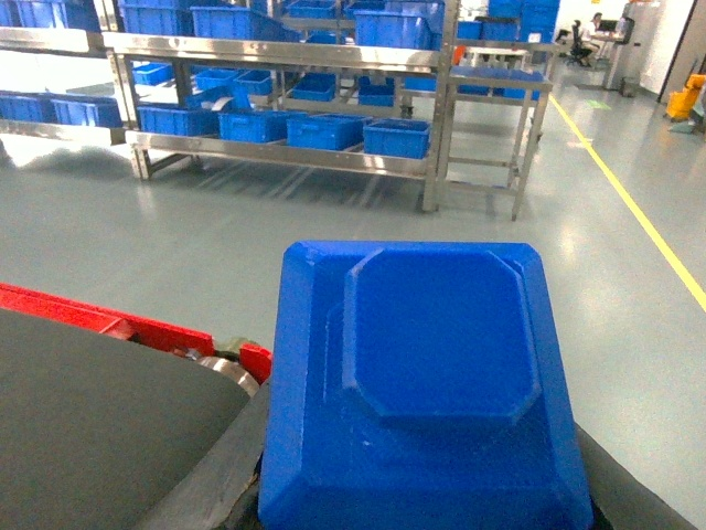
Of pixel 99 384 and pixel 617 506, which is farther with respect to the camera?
pixel 99 384

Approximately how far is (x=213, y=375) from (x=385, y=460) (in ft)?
1.228

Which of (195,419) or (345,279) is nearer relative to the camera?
(345,279)

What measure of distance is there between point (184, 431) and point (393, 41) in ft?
7.615

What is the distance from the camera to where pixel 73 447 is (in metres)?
0.324

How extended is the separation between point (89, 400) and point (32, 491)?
80 millimetres

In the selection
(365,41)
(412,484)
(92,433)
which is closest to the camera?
(412,484)

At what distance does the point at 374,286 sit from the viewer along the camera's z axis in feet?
0.213

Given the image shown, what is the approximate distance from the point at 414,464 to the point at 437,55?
8.101 feet

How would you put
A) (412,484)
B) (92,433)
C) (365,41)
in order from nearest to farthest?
(412,484)
(92,433)
(365,41)

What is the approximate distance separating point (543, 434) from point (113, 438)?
1.177 ft

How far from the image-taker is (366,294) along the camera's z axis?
6.4cm

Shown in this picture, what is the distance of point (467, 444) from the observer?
0.063 meters

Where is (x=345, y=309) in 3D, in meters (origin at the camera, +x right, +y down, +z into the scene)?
(-0.002, 0.005, 0.063)

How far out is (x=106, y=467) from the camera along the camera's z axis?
314 mm

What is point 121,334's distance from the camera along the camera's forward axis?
0.444 meters

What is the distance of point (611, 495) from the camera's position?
0.065 meters

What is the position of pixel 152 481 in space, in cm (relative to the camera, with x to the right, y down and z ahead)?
(-14.8, 14.5, 31.2)

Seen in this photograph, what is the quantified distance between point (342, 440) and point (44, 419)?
38.5 centimetres

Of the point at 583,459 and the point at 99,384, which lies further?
the point at 99,384

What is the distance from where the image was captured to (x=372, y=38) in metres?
2.259

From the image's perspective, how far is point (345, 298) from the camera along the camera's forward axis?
0.209 feet

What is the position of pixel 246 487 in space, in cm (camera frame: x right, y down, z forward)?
(-1.6, 3.0, 6.2)
